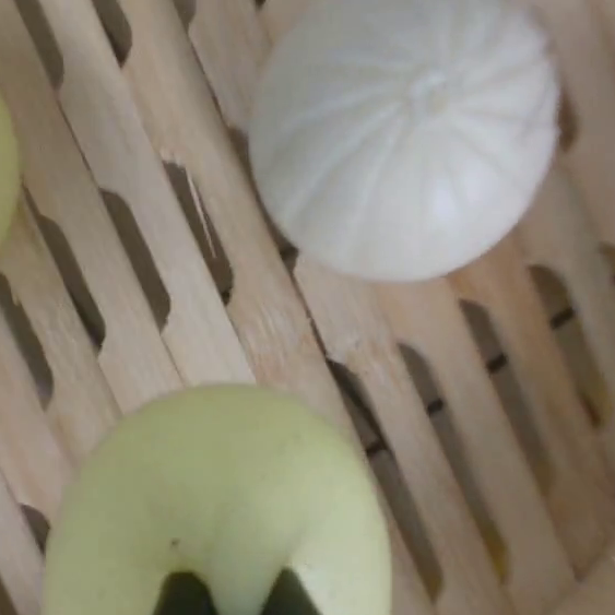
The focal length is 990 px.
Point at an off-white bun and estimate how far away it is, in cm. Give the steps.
Location: (219, 493)
Endpoints: (46, 574), (381, 516)
Apparent span = sqrt((381 - 46)**2 + (574 - 516)**2) = 340 px
Real span ~ 4.4 cm
Distance from the camera = focal length * real span / apparent span = 990 * 4.4 / 340 = 12.8 cm
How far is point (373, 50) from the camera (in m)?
0.155
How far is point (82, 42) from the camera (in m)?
0.199
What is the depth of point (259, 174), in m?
0.178
